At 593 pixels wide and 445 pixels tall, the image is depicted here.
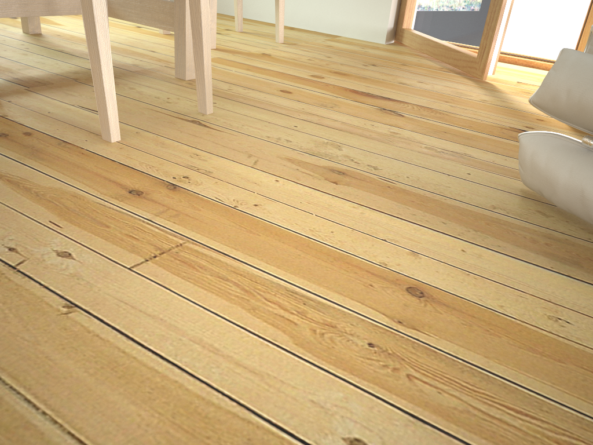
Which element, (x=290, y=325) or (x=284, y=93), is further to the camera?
(x=284, y=93)

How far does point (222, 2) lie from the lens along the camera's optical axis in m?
3.32

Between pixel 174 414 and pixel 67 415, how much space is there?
10 centimetres

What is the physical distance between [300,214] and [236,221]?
0.39ft

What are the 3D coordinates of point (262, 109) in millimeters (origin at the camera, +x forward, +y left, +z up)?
(1481, 99, 281)

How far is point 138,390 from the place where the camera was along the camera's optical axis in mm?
531

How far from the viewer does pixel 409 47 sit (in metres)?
2.83

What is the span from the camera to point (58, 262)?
72 cm

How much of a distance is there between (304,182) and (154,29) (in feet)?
6.12

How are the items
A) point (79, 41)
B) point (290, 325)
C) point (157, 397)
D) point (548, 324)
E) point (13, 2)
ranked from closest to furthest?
point (157, 397), point (290, 325), point (548, 324), point (13, 2), point (79, 41)

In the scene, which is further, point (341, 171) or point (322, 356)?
point (341, 171)

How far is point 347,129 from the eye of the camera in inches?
54.8

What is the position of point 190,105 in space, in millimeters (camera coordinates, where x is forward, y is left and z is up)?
(1450, 299, 286)

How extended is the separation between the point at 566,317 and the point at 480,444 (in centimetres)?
29

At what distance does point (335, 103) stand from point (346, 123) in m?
0.21

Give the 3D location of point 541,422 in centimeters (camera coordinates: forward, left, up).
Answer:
(54, -26, -23)

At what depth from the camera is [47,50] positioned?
1.91 metres

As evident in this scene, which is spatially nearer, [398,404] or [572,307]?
[398,404]

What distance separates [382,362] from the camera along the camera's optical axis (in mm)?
603

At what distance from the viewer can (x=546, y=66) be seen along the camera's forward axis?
2.56m

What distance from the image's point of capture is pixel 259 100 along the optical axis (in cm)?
157

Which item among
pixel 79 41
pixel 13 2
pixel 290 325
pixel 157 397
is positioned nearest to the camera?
pixel 157 397

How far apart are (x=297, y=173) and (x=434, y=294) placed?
45 centimetres
